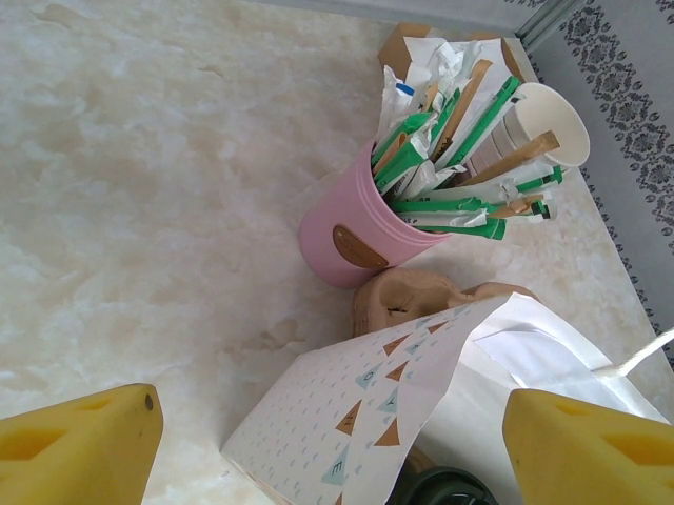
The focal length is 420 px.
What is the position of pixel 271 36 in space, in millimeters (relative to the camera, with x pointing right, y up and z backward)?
(-75, 281, -526)

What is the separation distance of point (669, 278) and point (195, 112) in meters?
0.77

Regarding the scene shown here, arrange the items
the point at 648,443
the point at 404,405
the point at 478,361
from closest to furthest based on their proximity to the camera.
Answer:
the point at 648,443
the point at 404,405
the point at 478,361

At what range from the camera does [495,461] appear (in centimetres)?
29.1

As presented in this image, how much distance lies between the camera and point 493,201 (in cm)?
26.7

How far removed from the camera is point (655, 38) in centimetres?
64.7

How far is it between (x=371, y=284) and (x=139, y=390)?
300 mm

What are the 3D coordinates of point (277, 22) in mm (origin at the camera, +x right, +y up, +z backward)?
(-69, 305, -538)

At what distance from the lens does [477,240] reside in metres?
0.55

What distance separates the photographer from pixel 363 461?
0.468ft

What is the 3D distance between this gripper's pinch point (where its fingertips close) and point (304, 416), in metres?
0.14

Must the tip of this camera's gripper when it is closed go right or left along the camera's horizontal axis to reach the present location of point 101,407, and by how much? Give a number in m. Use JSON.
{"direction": "left", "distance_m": 0.044}

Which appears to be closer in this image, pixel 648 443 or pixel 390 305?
pixel 648 443

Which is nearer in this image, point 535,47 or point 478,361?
point 478,361

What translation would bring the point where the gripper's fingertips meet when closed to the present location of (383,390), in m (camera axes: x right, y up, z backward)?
(0.021, -0.021, -0.076)

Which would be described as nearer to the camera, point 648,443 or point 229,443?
point 648,443

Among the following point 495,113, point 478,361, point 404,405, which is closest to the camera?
point 404,405

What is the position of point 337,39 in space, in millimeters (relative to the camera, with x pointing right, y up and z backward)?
(10, 301, -572)

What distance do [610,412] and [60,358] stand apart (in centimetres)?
36.7

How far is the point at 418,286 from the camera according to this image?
38.8 centimetres

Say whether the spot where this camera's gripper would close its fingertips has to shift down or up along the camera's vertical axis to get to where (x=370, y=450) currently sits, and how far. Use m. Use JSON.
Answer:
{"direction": "down", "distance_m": 0.034}

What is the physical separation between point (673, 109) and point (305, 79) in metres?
0.58

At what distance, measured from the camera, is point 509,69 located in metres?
0.63

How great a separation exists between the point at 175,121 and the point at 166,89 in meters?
0.04

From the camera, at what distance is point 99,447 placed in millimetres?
71

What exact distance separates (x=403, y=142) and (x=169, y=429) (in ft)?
0.95

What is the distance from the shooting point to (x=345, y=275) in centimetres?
41.0
